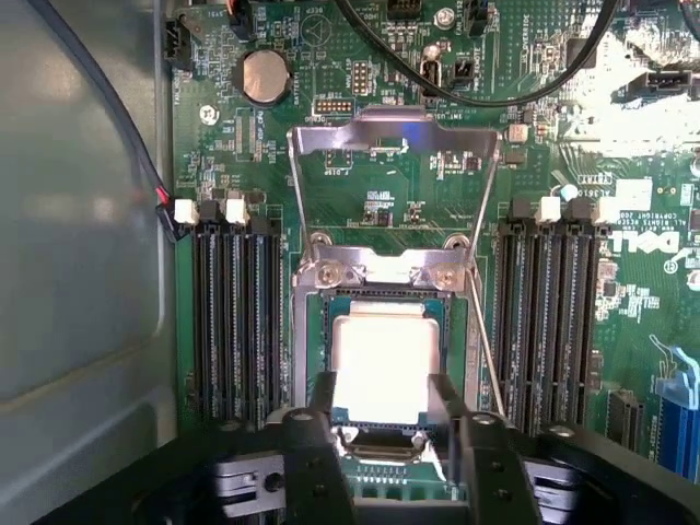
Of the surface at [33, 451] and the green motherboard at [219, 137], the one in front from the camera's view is the surface at [33, 451].
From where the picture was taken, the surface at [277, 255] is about 0.180 m away.
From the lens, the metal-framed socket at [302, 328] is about 0.181 m away.
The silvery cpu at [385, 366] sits 0.174 m from the camera.
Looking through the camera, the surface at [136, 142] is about 0.158 m away.
